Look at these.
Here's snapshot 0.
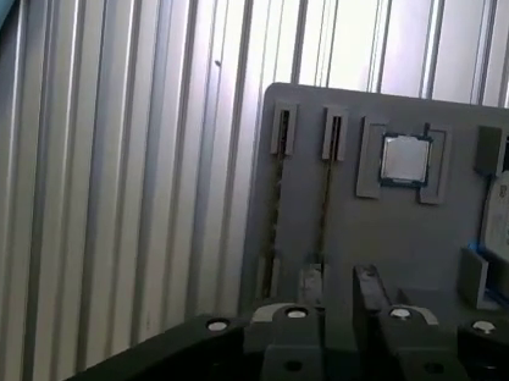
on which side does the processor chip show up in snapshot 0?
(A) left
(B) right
B
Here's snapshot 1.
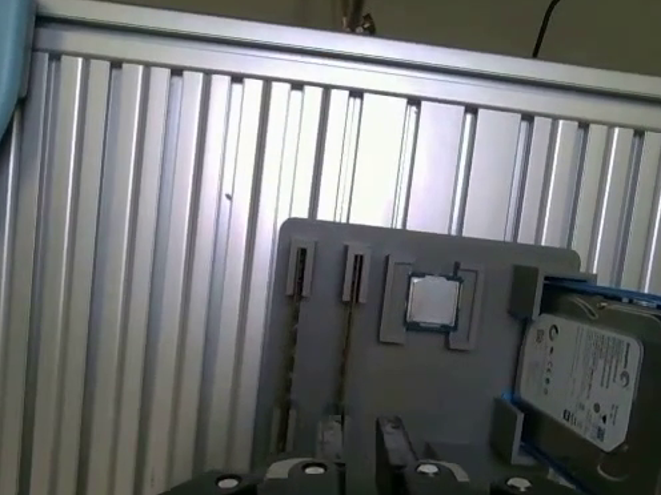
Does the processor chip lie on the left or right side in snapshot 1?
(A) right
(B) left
A
